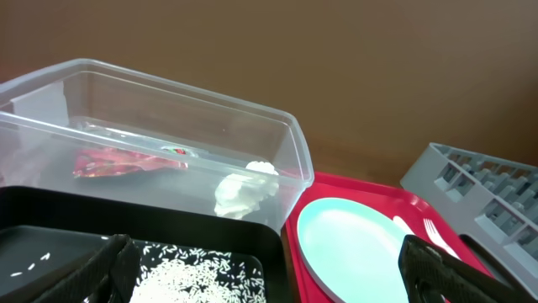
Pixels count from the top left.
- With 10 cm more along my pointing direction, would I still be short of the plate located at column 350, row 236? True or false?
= True.
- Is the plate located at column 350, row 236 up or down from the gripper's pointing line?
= Down.
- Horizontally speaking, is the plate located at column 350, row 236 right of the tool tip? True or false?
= True.
